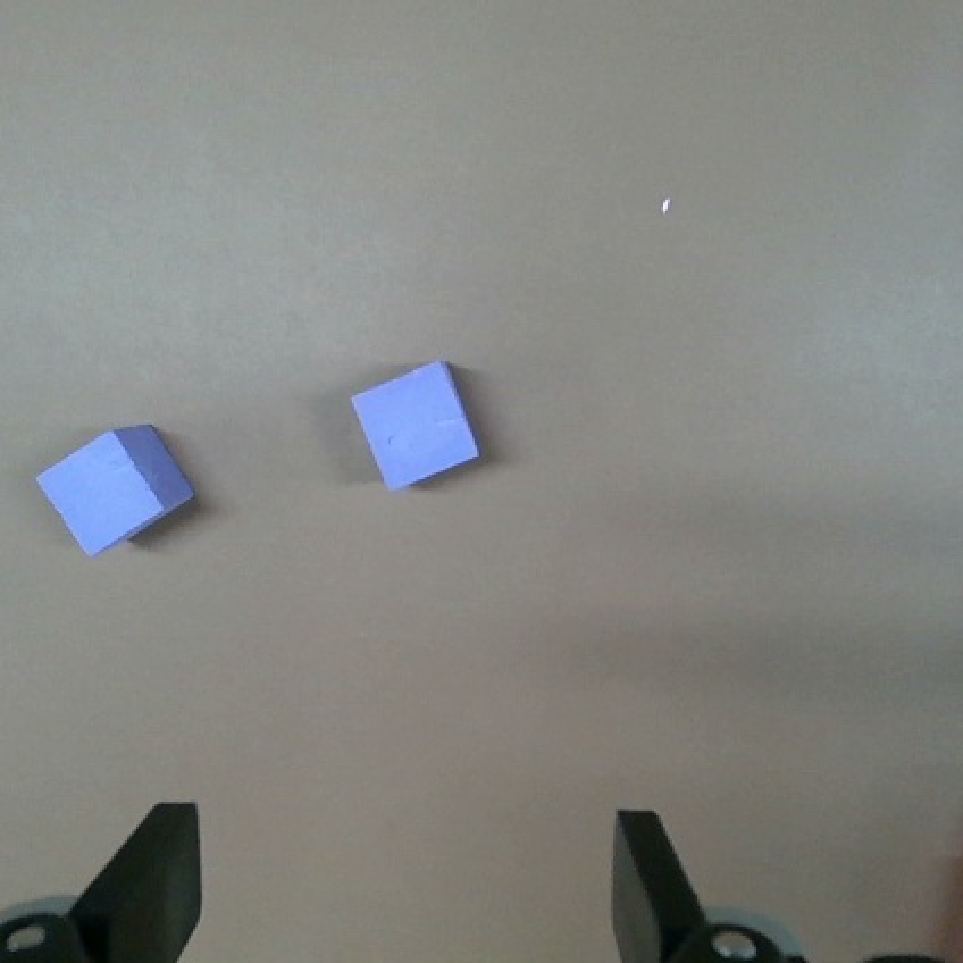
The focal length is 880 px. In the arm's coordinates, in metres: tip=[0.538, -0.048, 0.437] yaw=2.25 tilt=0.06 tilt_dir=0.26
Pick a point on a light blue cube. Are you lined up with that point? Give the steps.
Light blue cube: at (114, 487)
Going straight down, the gripper lands at: (462, 535)
Offset right in the picture ≈ -0.213 m
Offset up in the picture ≈ 0.041 m
Picture right, in the arm's axes = (cos(yaw), sin(yaw)) = (cos(2.25), sin(2.25)) = (-0.628, 0.778)
Picture up, in the arm's axes = (-sin(yaw), cos(yaw)) = (-0.778, -0.628)
Move = offset right × picture right + offset up × picture up = -0.213 × (-0.628, 0.778) + 0.041 × (-0.778, -0.628) = (0.102, -0.191) m
New position = tip + move = (0.538, -0.048) + (0.102, -0.191) = (0.640, -0.239) m
Length of the move = √(0.102² + (-0.191)²) = 0.217 m
Lined up (within 0.02 m)? 0.217 ≥ 0.02, so no
